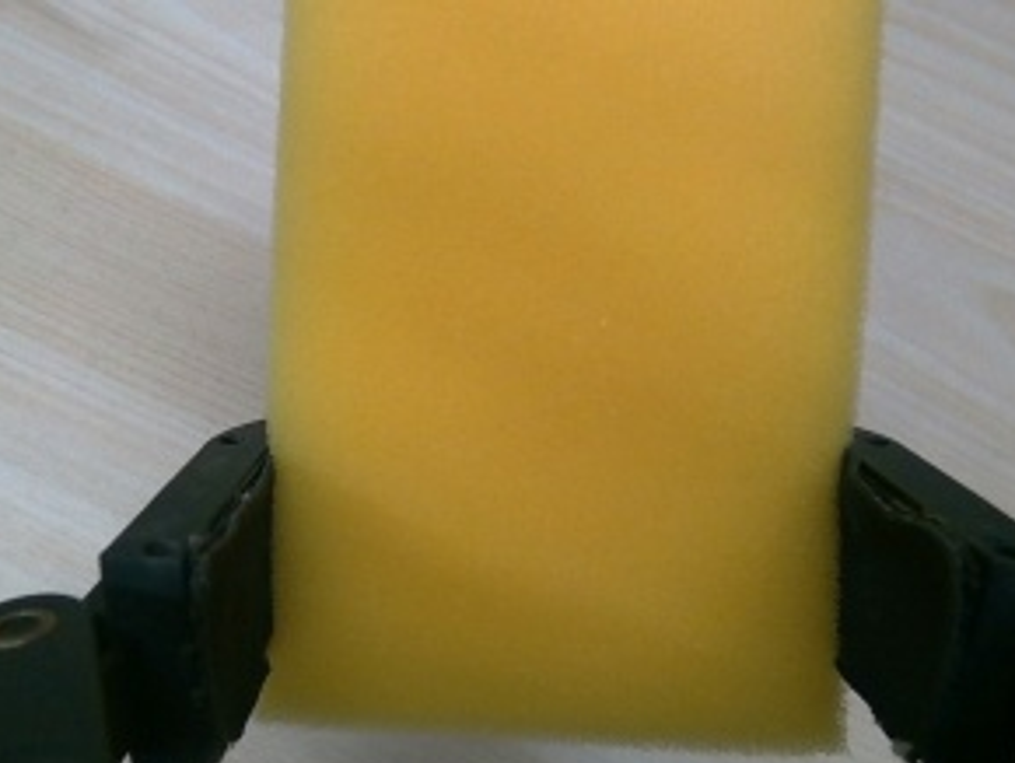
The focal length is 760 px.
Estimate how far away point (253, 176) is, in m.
0.182
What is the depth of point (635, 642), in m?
0.090
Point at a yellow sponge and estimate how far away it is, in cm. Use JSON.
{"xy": [575, 166], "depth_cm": 8.7}
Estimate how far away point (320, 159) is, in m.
0.089
